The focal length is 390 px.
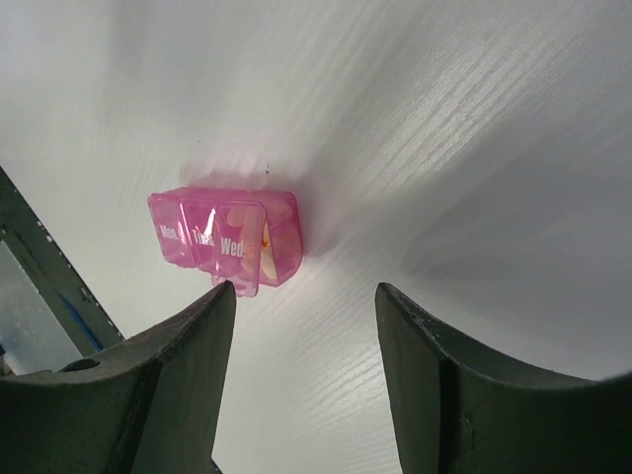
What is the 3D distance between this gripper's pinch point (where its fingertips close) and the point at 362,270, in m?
0.029

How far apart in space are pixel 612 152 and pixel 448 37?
5.6cm

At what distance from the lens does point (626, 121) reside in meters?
0.098

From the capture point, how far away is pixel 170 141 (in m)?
0.211

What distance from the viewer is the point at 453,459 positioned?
71 millimetres

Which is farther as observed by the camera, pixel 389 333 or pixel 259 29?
pixel 259 29

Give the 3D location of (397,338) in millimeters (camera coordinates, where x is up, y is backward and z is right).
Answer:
(-29, -113, 24)

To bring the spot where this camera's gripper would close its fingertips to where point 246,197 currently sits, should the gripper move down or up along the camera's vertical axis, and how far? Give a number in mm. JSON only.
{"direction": "up", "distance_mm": 38}

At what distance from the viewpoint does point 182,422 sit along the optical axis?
8.9cm

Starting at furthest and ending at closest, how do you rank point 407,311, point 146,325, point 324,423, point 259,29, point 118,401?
point 146,325 > point 324,423 > point 259,29 > point 407,311 > point 118,401

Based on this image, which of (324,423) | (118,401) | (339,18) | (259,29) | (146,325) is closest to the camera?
(118,401)

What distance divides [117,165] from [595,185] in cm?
25.8

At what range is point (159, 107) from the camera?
206 millimetres

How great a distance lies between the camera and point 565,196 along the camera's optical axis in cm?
11.2

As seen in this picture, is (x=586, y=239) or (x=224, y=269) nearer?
(x=586, y=239)

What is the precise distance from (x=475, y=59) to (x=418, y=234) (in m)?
0.060

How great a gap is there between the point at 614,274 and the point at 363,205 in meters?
0.083

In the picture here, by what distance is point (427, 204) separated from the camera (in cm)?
13.7

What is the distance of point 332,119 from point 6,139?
362 millimetres

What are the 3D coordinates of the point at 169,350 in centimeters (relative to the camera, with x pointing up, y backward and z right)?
(-2.4, -8.4, -3.2)

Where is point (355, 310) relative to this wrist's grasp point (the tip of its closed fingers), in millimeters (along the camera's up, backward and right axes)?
(-12, -27, 21)

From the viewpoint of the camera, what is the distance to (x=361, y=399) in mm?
195

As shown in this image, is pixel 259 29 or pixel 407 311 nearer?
pixel 407 311

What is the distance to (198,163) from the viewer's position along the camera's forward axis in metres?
0.203

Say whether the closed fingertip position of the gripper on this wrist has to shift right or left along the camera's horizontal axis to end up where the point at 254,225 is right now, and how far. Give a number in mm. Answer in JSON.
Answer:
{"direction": "left", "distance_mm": 20}

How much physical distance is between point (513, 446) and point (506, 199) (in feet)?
0.280

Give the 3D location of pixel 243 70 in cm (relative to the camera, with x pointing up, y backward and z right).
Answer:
(7.2, -16.3, -3.1)
